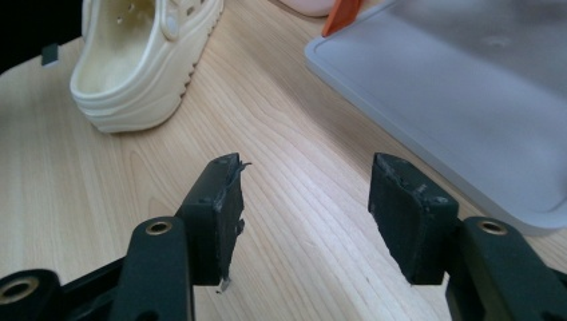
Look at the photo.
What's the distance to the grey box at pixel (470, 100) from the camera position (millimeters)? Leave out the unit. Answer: 220
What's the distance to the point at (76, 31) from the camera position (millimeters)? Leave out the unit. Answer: 417
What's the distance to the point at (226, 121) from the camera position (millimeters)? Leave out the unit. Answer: 264
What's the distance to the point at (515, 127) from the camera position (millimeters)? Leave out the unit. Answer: 201
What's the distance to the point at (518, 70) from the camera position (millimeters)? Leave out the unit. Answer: 230
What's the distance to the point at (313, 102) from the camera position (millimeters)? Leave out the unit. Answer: 259
